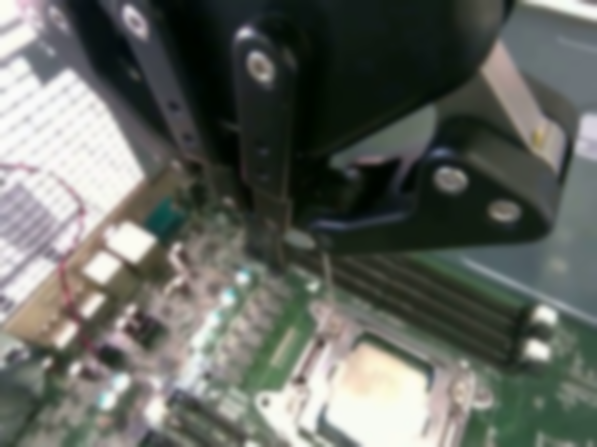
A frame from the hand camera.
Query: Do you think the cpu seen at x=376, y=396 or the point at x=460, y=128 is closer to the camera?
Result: The point at x=460, y=128 is nearer.
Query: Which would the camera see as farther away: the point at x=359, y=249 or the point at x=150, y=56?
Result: The point at x=359, y=249 is further.
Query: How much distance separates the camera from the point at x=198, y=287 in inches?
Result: Around 8.4 inches.
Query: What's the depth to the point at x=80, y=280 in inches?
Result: The camera is 7.7 inches from the point at x=80, y=280.
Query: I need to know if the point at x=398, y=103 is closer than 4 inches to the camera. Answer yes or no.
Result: Yes
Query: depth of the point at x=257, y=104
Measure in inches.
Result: Maybe 2.8 inches.
